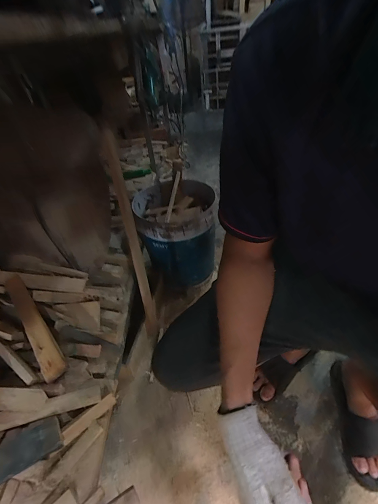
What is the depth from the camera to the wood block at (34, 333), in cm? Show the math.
Opposite edges: (13, 274), (57, 378)
Real size across the line of sight: about 25.8 cm
Apparent size = sqrt((57 - 13)^2 + (378 - 274)^2) = 113 px
Focal length: about 260 px
Distance = focal length * real size / apparent size = 260 * 25.8 / 113 = 59.4 cm
